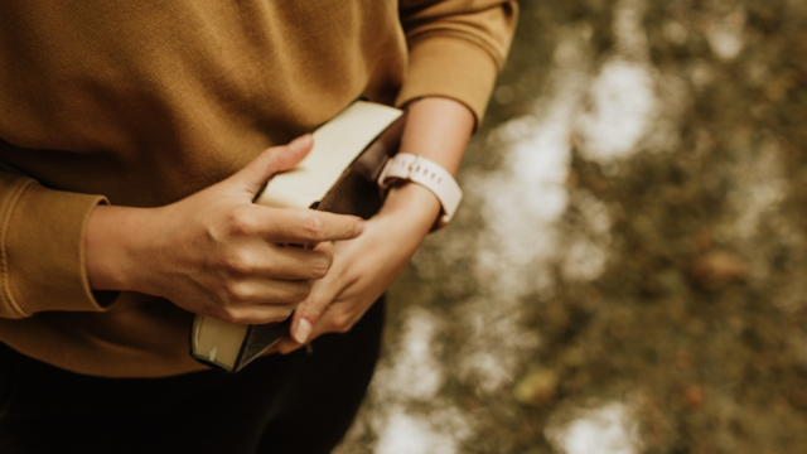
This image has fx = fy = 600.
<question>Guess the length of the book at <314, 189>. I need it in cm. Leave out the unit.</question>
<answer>19.2</answer>
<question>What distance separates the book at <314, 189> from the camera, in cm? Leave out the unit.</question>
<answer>34.7</answer>
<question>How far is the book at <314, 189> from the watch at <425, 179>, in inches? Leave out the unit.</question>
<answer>3.6</answer>
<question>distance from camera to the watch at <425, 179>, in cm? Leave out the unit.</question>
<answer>41.0</answer>
